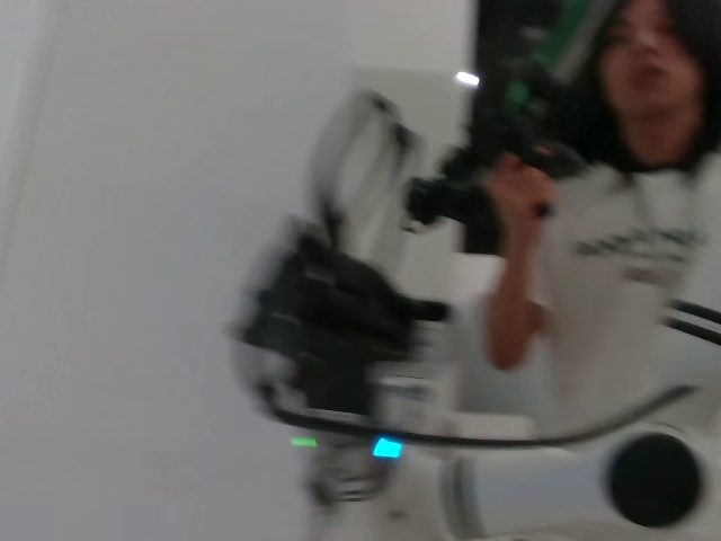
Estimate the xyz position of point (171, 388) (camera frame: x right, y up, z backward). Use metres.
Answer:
(-0.207, -0.131, -0.787)

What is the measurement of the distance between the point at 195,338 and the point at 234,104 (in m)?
0.313

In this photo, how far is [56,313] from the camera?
0.797 meters

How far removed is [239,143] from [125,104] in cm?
15.1

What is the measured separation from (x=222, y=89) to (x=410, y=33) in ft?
4.056

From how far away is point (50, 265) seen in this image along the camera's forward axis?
0.812 metres

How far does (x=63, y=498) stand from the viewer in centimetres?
73.9

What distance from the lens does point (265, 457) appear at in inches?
30.52

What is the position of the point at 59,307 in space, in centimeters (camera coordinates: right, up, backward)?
(-33.9, -3.8, -80.0)

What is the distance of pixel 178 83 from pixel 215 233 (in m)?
0.211

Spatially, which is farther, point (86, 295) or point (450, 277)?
point (450, 277)

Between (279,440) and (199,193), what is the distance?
32.0 centimetres

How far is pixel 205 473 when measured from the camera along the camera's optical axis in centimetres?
76.3

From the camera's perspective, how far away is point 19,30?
0.823m

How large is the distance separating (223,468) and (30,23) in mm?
587

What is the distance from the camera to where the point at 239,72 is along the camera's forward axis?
912mm

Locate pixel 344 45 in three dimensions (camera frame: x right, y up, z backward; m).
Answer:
(-0.012, 0.313, -0.945)

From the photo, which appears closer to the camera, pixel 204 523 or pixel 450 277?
pixel 204 523

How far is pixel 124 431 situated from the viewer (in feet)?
2.517

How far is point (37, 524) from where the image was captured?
729mm
